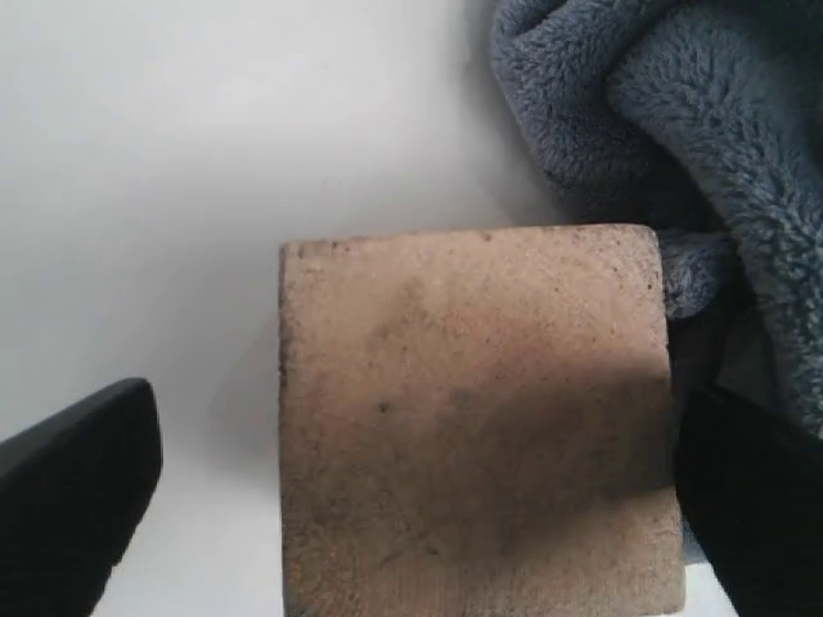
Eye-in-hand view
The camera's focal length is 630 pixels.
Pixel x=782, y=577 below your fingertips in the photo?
Yes.
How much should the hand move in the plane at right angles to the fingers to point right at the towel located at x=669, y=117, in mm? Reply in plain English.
Aiming the tool tip at the towel located at x=669, y=117 without moving forward requires 64 mm to the right and 56 mm up.
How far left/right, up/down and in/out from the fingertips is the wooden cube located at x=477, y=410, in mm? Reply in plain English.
The hand-frame displacement from the fingertips to the wooden cube located at x=477, y=410 is 12 mm to the right, 7 mm up and 6 mm forward.
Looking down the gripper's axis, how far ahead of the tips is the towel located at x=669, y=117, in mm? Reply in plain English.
The towel located at x=669, y=117 lies ahead of the gripper tips, along the gripper axis, by 63 mm.
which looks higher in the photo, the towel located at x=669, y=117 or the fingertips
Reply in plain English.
In the photo, the towel located at x=669, y=117 appears higher than the fingertips.
